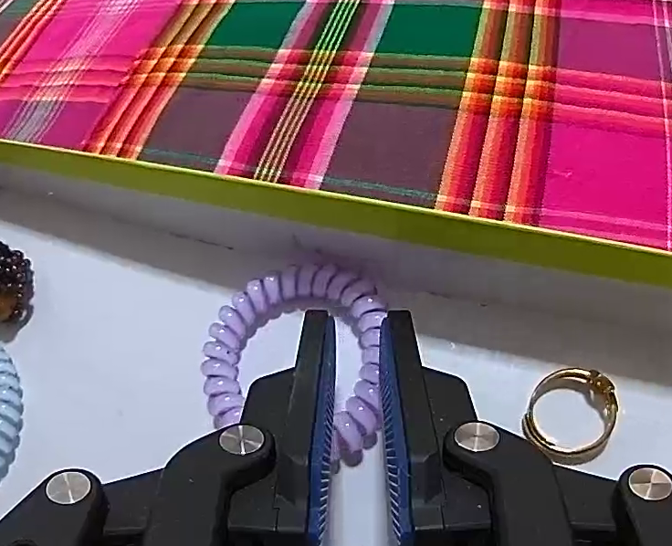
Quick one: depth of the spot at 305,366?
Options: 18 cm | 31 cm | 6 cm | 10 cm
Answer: 10 cm
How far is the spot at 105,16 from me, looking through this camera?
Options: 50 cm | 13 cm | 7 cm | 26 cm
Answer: 26 cm
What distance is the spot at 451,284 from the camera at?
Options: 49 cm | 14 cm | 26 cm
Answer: 14 cm
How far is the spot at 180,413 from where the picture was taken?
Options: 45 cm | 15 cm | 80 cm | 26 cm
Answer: 15 cm
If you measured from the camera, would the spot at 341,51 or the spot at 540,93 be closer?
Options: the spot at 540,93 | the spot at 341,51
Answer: the spot at 540,93
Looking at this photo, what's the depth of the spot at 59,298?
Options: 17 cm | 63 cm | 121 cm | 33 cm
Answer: 17 cm
